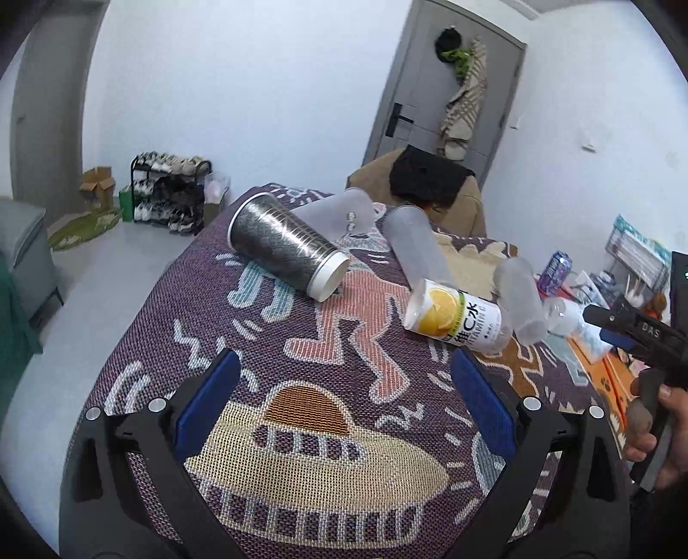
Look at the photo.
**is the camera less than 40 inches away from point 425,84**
No.

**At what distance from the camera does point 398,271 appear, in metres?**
About 0.416 metres.

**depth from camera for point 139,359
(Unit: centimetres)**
About 16.3 centimetres.

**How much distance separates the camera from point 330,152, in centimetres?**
About 159.0 centimetres.

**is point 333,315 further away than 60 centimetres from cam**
No.

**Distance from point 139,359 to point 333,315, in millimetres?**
About 208 millimetres.

